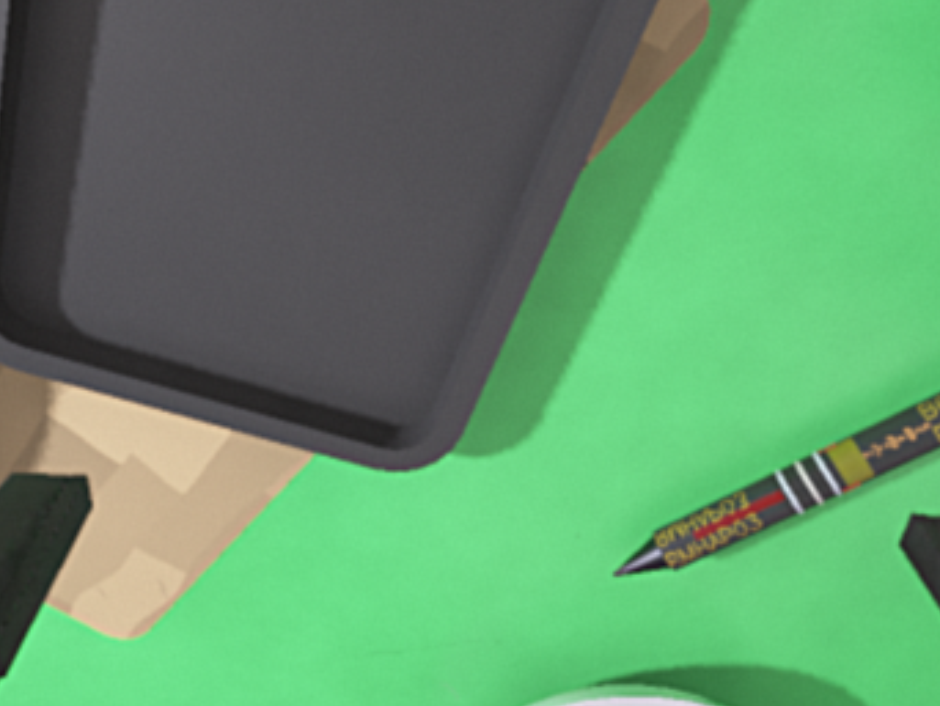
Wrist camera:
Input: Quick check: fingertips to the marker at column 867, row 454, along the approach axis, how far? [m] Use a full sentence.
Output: To be level with the marker at column 867, row 454, the gripper must still advance 0.112 m.
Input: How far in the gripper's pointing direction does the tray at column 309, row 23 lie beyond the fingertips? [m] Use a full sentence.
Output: The tray at column 309, row 23 lies ahead of the gripper tips, along the gripper axis, by 0.119 m.
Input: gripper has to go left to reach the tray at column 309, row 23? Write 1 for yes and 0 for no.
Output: 1
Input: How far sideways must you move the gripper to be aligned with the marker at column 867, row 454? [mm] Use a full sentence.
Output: The left/right displacement of the marker at column 867, row 454 relative to the tool tip is 108 mm right.
